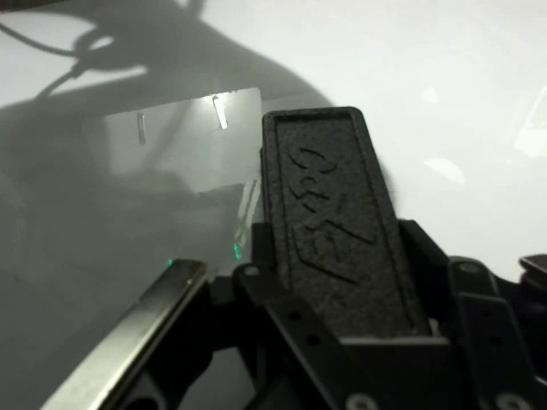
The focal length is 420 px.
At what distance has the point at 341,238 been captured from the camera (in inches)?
6.23

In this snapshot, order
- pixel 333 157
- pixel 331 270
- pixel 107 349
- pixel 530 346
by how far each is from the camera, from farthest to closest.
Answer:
pixel 333 157 → pixel 331 270 → pixel 530 346 → pixel 107 349

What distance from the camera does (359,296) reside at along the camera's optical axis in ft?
0.466

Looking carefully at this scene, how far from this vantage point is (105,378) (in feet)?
0.265

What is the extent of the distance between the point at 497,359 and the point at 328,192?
0.100 m

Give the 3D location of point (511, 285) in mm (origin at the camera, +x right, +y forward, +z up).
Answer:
(71, 127, -24)

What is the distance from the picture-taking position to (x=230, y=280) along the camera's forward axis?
126 millimetres

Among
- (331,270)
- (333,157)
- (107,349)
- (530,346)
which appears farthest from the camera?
(333,157)

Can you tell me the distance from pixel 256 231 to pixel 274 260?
0.059ft

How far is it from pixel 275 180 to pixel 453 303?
0.299ft

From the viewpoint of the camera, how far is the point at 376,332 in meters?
0.133

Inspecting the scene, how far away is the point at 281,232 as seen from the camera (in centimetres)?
15.9

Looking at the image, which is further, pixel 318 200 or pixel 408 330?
pixel 318 200

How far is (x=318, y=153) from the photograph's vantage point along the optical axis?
0.189 meters

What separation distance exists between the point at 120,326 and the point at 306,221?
3.35 inches

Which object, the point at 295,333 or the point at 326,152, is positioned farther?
the point at 326,152

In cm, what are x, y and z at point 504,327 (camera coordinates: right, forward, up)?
(5.1, 9.3, -2.7)

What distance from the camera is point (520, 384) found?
7.5 centimetres

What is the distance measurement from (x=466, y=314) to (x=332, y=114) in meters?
0.128

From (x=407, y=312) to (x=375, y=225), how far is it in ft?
0.125

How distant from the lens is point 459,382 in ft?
0.279

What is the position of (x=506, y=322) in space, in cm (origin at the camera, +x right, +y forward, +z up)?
(5.2, 9.5, -2.6)
